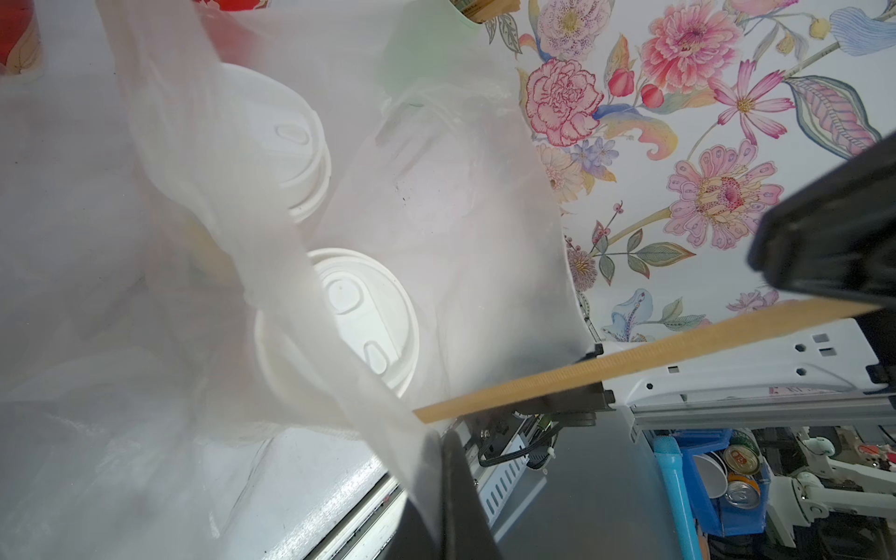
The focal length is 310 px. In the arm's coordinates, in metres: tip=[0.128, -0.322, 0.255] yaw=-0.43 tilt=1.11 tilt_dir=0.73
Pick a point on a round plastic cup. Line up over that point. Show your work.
Round plastic cup: pixel (365, 294)
Going straight down, the gripper lands at: (263, 453)
Offset right in the picture ≈ -0.011 m (measured parallel to the ground, though from here the point appears right of the landing spot)
Offset up in the picture ≈ 0.063 m
Picture right, in the arm's axes = (cos(yaw), sin(yaw)) = (cos(-0.43), sin(-0.43)) = (0.909, -0.417)
Picture up, in the arm's axes = (-sin(yaw), cos(yaw)) = (0.417, 0.909)
Move = offset right × picture right + offset up × picture up = -0.011 × (0.909, -0.417) + 0.063 × (0.417, 0.909) = (0.016, 0.062) m
New position = tip + move = (0.128, -0.322) + (0.016, 0.062) = (0.144, -0.260) m
Distance to move = √(0.016² + 0.062²) = 0.064 m
Lined up before the move (within 0.02 m)? 0.064 ≥ 0.02, so no
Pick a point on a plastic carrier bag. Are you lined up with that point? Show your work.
Plastic carrier bag: pixel (175, 353)
Going straight down, the gripper lands at: (263, 453)
Offset right in the picture ≈ -0.081 m
Offset up in the picture ≈ 0.066 m
Picture right, in the arm's axes = (cos(yaw), sin(yaw)) = (cos(-0.43), sin(-0.43)) = (0.909, -0.417)
Picture up, in the arm's axes = (-sin(yaw), cos(yaw)) = (0.417, 0.909)
Move = offset right × picture right + offset up × picture up = -0.081 × (0.909, -0.417) + 0.066 × (0.417, 0.909) = (-0.046, 0.094) m
New position = tip + move = (0.128, -0.322) + (-0.046, 0.094) = (0.082, -0.228) m
Distance to move = √((-0.046)² + 0.094²) = 0.105 m
Lined up (within 0.02 m)? 0.105 ≥ 0.02, so no
